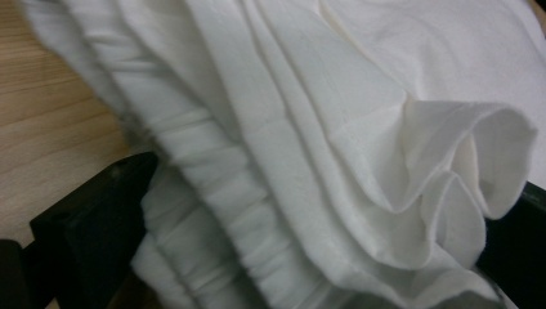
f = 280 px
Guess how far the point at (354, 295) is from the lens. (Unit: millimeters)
71
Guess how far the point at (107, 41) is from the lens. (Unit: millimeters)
89
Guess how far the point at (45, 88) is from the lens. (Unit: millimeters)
96
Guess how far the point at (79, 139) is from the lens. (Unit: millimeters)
93
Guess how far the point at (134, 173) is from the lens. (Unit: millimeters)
75
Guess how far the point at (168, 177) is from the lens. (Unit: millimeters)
84
